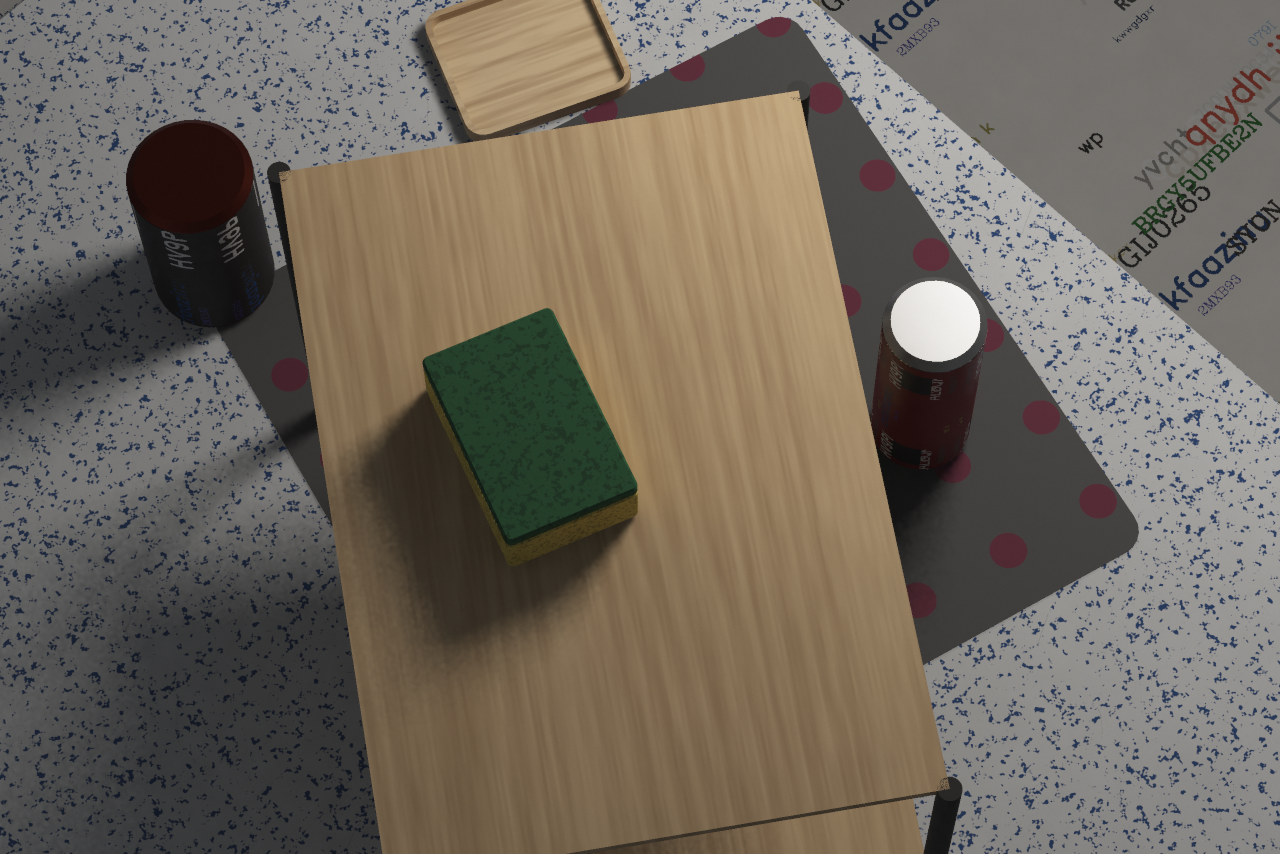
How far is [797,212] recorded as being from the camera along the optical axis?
5.746 feet

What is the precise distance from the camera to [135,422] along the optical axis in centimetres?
201.6

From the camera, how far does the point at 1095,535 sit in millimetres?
1985

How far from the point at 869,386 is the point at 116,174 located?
0.433m

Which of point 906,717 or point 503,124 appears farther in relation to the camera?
point 503,124

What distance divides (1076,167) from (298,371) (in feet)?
3.791

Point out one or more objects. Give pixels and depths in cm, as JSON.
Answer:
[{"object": "tray", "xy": [525, 61], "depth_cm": 209.9}, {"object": "can", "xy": [927, 372], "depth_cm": 188.2}]

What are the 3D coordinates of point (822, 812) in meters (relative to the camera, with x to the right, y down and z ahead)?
(0.080, 0.168, 1.638)

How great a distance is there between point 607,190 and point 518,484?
6.69 inches

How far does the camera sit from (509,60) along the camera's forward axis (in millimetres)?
2099

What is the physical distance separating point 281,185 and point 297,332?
0.934ft

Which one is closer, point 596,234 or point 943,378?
point 596,234

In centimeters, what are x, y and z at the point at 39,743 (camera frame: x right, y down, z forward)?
(-31.1, 16.4, 194.4)

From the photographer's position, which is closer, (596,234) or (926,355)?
(596,234)

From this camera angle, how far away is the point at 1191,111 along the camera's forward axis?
305.4 cm

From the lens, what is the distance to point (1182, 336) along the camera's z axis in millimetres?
2032

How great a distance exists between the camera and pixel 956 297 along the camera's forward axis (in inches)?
74.54

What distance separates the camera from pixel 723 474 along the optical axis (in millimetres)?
1699
